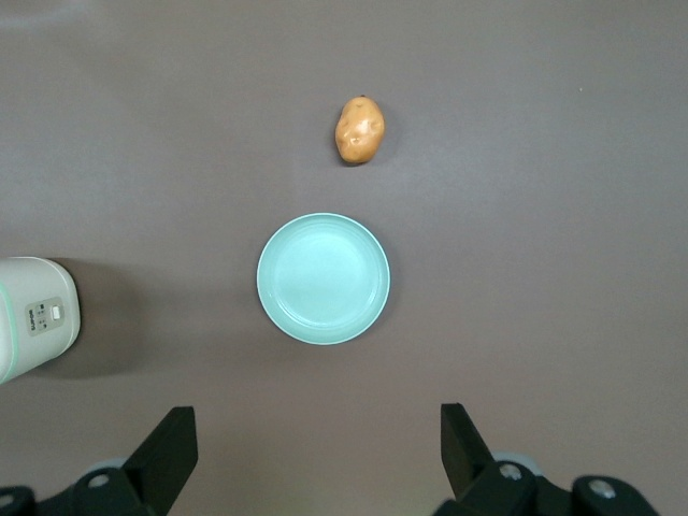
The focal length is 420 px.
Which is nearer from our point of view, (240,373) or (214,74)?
(214,74)

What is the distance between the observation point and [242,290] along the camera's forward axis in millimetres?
643

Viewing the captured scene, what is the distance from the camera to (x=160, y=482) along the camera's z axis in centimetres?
11.2

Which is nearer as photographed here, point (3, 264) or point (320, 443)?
point (3, 264)

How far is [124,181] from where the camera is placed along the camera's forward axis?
629 mm

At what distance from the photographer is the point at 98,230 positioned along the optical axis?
63.7 centimetres

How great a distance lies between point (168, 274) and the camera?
2.107 feet

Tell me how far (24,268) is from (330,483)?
555 millimetres

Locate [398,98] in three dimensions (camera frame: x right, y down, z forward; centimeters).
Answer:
(7.3, -23.8, 61.3)

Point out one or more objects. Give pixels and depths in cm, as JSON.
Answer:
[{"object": "rice cooker", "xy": [33, 317], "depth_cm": 53.6}, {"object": "pale green plate", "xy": [323, 277], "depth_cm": 62.9}, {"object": "potato", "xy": [360, 130], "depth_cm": 56.6}]

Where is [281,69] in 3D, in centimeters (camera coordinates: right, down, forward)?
(-10.0, -28.1, 61.1)

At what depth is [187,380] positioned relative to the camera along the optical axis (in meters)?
0.657

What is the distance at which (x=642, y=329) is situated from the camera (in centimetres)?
64.1

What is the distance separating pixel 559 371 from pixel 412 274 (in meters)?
0.281

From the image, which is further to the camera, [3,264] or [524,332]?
[524,332]

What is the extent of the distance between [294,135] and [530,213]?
376 millimetres

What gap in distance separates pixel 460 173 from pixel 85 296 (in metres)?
0.612

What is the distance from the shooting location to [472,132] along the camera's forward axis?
2.022 ft
